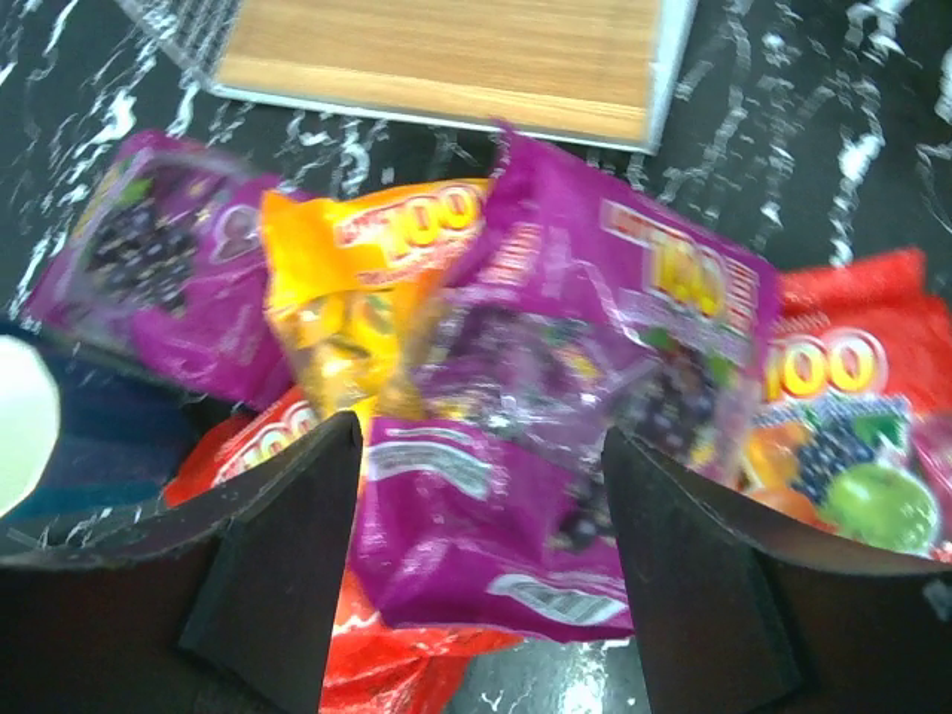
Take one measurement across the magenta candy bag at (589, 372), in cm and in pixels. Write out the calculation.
True size ~ 15.6 cm
Edges: (467, 624), (667, 212)
Size in pixels = sqrt((667 - 467)**2 + (624 - 212)**2) = 458 px
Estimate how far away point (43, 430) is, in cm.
24.6
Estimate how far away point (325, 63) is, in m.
0.37
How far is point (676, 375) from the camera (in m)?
0.19
